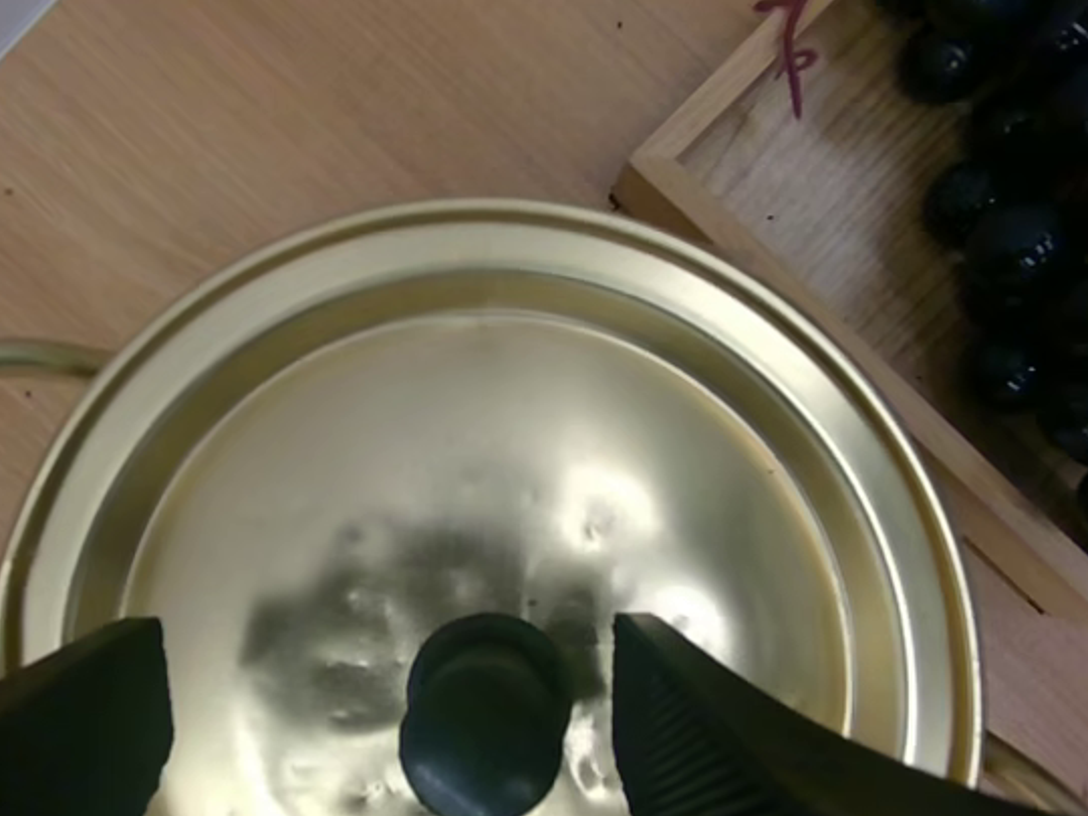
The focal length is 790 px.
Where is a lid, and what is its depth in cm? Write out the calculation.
Pixel: (424, 416)
Opposite edges: (5, 570), (960, 570)
Apparent span = 960 - 5 = 955 px
Physical span ≈ 16.5 cm
Depth = focal length * physical span / apparent span = 790 * 16.5 / 955 = 13.6 cm
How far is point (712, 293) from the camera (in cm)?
13.6
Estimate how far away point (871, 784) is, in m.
0.063
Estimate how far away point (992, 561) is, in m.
0.203
